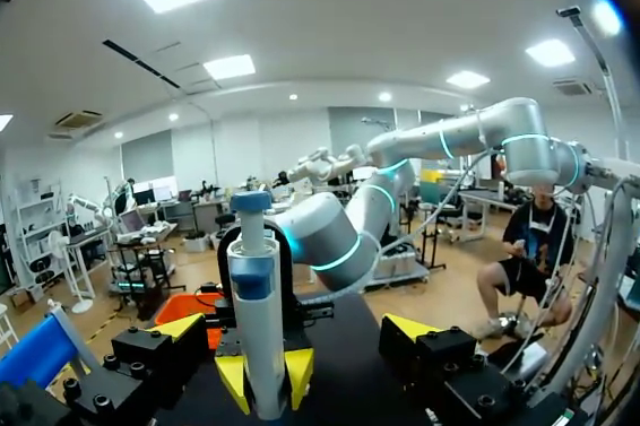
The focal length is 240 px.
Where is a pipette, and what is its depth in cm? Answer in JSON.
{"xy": [257, 319], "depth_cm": 10.8}
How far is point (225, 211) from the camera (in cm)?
407.2
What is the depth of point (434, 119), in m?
4.98
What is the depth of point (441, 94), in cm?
334.8
